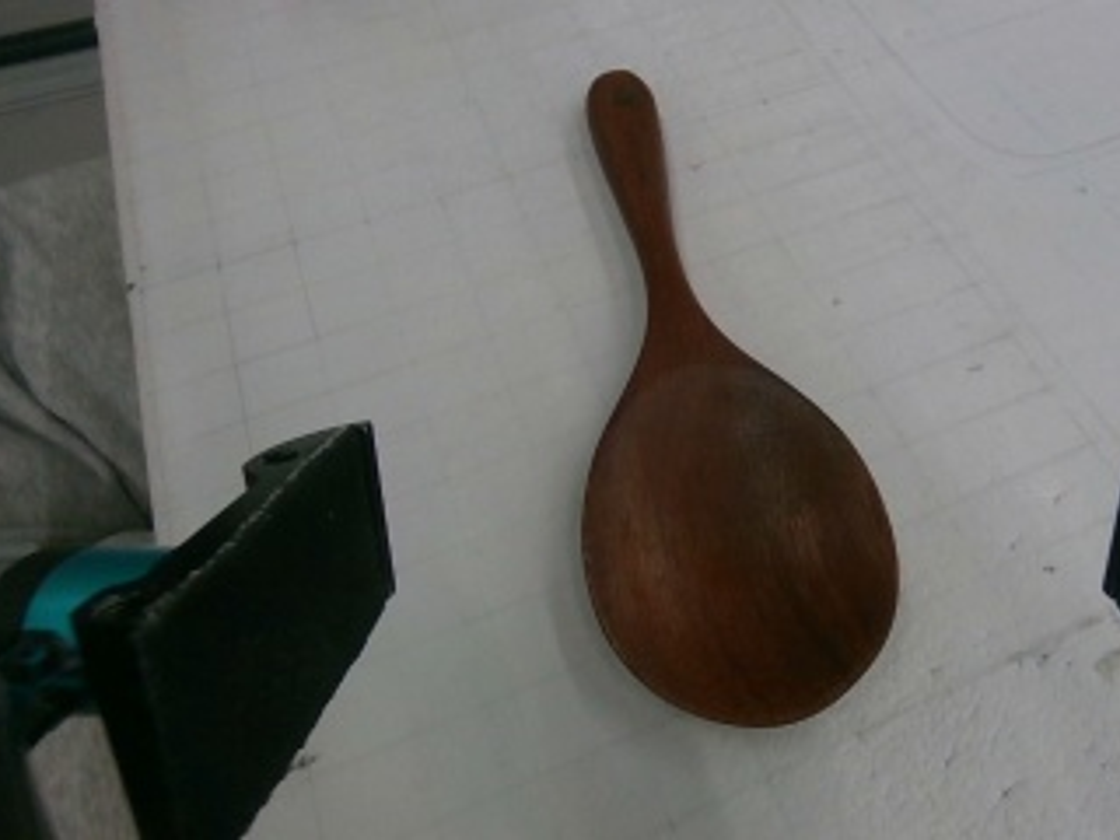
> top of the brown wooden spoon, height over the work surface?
It reaches 1.5cm.
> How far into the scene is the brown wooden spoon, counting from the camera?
It's about 18.0cm away.
